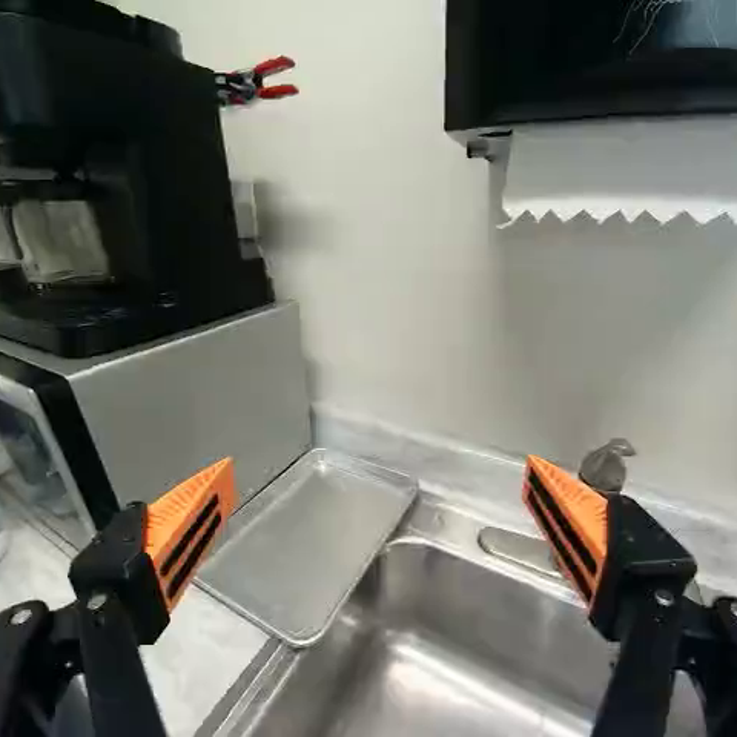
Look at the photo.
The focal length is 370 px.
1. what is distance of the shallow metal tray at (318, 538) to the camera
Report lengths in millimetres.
571 mm
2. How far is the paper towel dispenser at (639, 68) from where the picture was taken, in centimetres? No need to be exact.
22 cm
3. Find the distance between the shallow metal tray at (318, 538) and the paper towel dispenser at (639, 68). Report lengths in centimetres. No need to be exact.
61 cm
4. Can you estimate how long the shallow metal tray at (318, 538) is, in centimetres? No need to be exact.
32 cm
